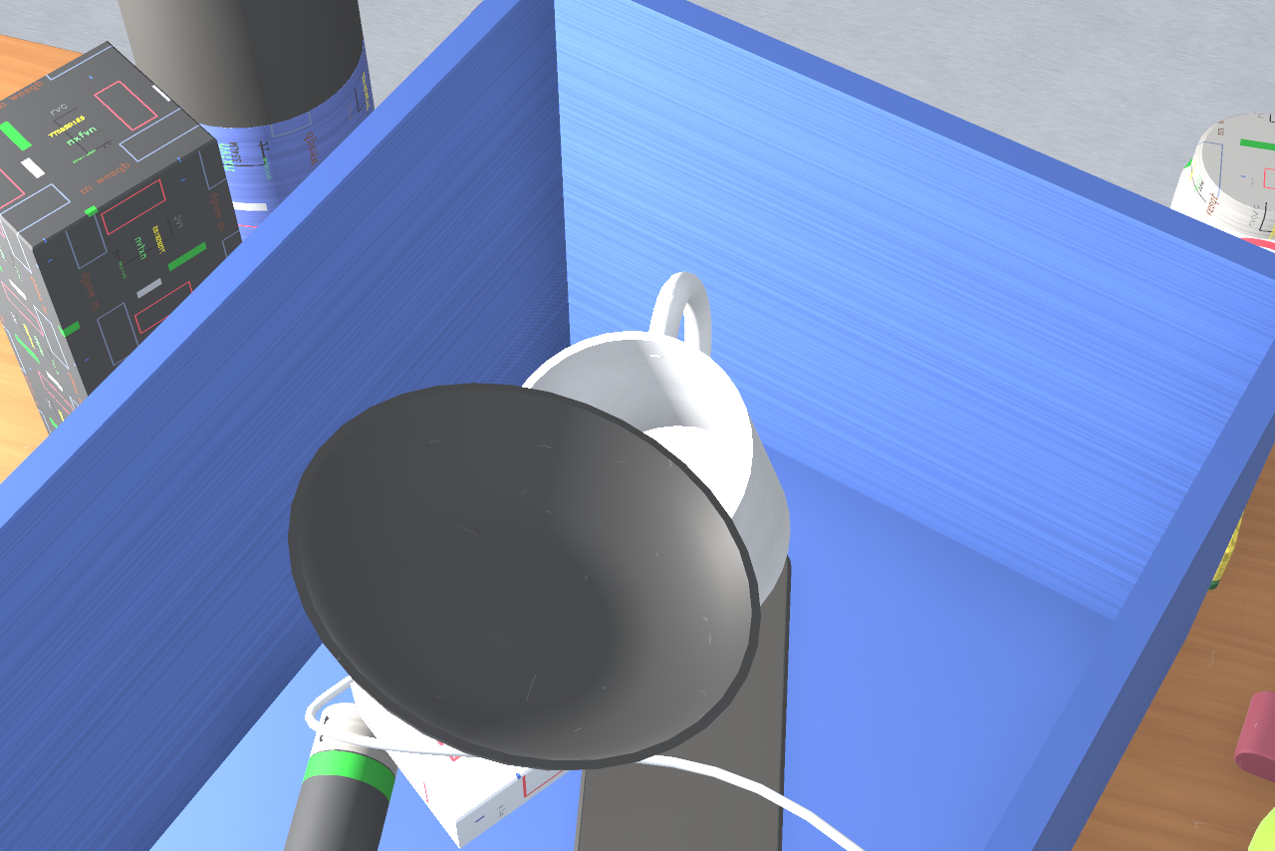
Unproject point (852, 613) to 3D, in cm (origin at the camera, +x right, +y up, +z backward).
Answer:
(8.6, -7.6, -79.0)

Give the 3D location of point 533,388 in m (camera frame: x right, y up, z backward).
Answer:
(-0.035, 0.013, -0.657)

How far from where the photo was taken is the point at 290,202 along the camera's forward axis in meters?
0.63

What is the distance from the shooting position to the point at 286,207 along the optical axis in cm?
62.8

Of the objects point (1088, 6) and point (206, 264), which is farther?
point (1088, 6)

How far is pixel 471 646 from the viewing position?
1.935 ft

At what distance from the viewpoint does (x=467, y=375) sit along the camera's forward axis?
0.79 m

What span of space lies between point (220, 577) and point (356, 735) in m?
0.07

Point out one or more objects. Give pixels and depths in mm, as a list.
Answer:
- bowl (524, 577): 614 mm

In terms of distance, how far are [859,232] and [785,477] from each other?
0.509 feet

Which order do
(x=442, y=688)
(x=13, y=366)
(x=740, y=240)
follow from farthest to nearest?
1. (x=13, y=366)
2. (x=740, y=240)
3. (x=442, y=688)

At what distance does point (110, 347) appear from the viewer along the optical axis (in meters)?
0.71

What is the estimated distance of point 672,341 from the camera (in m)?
0.65

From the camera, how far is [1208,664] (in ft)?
2.56

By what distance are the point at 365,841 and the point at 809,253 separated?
0.27 metres

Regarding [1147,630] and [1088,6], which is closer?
[1147,630]

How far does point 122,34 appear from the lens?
214.0cm

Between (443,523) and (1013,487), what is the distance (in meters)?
0.25
